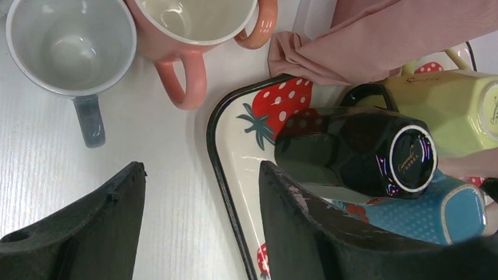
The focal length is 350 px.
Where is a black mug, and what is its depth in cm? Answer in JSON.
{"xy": [356, 151], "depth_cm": 24.3}
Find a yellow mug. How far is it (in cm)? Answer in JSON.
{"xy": [460, 99], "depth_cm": 27.0}
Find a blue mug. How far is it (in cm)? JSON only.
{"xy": [440, 219], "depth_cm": 25.9}
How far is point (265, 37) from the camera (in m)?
0.24
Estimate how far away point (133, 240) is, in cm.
12.0
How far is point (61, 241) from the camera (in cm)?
6.8
